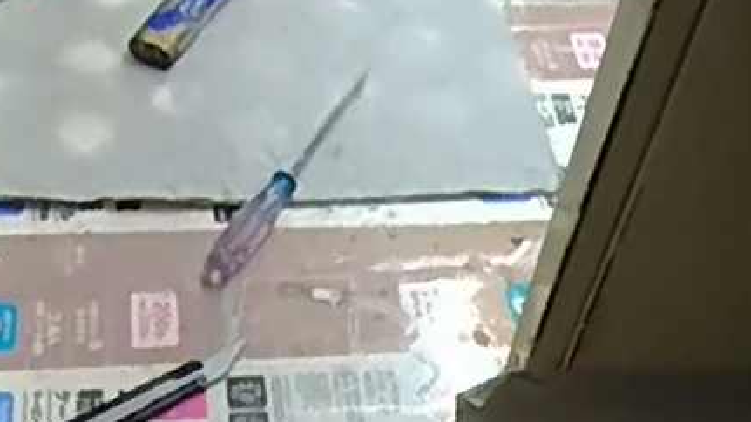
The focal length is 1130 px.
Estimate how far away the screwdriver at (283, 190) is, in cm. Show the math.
Opposite edges: (364, 74), (204, 288)
Actual size across the line of sight ~ 10.3 cm
Size in the image = sqrt((364 - 204)**2 + (288 - 74)**2) = 267 px
Distance from the camera = focal length * actual size / size in the image = 1130 * 10.3 / 267 = 43.6 cm
